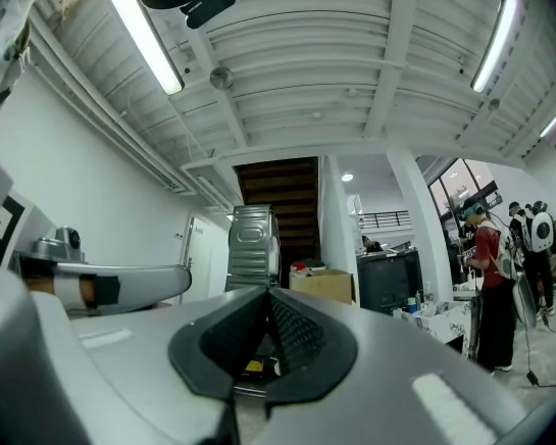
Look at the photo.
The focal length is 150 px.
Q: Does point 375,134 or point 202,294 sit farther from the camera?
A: point 202,294
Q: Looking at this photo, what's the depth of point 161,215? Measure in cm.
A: 225 cm
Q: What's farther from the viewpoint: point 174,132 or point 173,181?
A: point 173,181
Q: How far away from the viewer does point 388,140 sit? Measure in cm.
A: 161 cm
